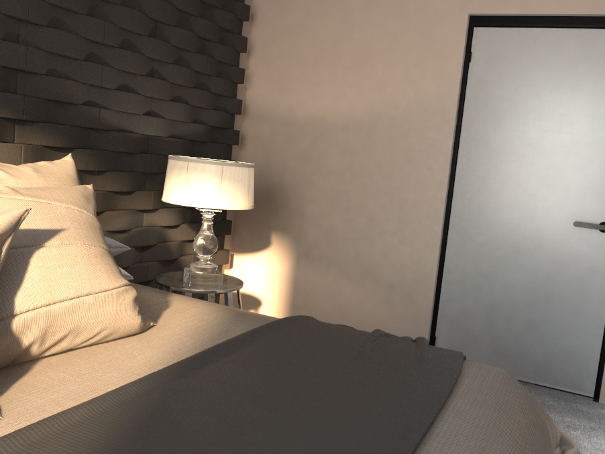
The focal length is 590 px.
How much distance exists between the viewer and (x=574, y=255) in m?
3.21

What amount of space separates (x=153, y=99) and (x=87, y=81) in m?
0.49

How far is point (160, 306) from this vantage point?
2031mm

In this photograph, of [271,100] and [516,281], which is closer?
[516,281]

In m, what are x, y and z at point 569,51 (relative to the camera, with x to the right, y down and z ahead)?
(1.48, -0.97, 3.16)

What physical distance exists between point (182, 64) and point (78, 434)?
8.68 feet

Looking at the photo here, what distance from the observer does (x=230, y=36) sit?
374 cm

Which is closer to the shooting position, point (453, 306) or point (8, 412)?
point (8, 412)

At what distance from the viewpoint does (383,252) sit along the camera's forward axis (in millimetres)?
3680

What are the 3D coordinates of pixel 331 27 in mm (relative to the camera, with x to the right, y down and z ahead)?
(185, -1270, 3756)

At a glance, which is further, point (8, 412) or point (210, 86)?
point (210, 86)

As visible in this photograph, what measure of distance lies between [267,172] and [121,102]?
1.26 meters

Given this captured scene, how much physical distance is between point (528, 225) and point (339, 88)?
145 centimetres

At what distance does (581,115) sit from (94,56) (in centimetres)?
253

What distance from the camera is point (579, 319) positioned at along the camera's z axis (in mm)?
3212

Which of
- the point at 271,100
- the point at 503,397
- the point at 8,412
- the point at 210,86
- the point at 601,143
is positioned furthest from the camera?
the point at 271,100

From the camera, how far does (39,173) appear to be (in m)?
1.94

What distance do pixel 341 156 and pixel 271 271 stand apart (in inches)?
36.9

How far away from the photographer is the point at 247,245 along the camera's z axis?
4.15 meters

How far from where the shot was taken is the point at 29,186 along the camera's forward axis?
1.86 m

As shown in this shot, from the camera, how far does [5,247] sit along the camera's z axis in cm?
134

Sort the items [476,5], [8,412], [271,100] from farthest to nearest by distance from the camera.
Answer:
[271,100] → [476,5] → [8,412]

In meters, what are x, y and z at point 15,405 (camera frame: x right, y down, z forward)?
(-0.57, 0.36, 1.23)
